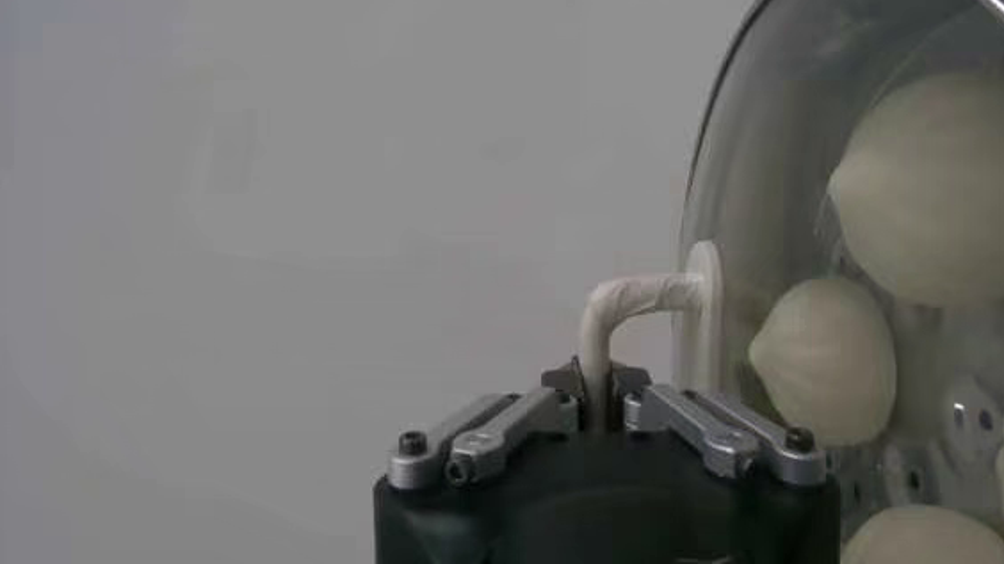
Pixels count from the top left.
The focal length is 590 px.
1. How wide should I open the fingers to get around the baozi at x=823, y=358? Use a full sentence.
Measured across, the baozi at x=823, y=358 comes to 5.7 centimeters.
